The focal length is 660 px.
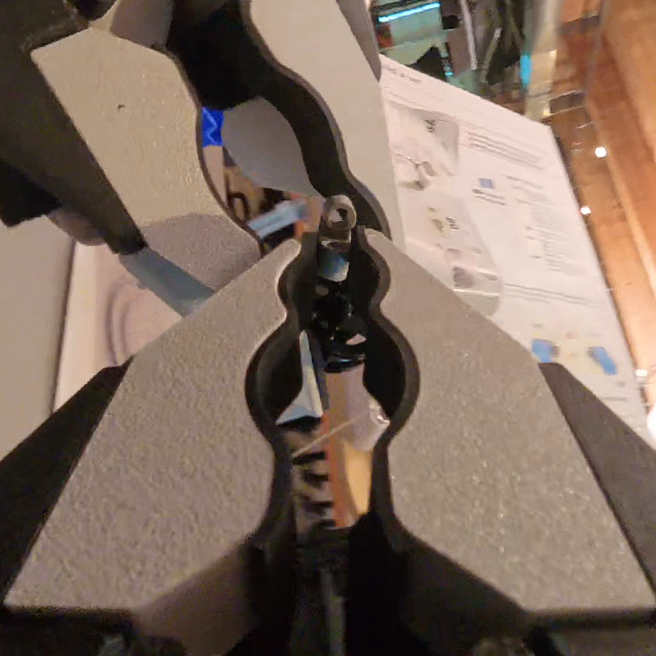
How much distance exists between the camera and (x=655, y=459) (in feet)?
0.27

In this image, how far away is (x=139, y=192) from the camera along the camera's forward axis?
13.1 centimetres

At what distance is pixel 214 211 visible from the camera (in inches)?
5.50

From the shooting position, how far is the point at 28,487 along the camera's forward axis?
76 millimetres

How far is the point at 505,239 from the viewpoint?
1.754ft

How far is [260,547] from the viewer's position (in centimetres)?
7.0

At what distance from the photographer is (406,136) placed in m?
0.51

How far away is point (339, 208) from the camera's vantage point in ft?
0.49
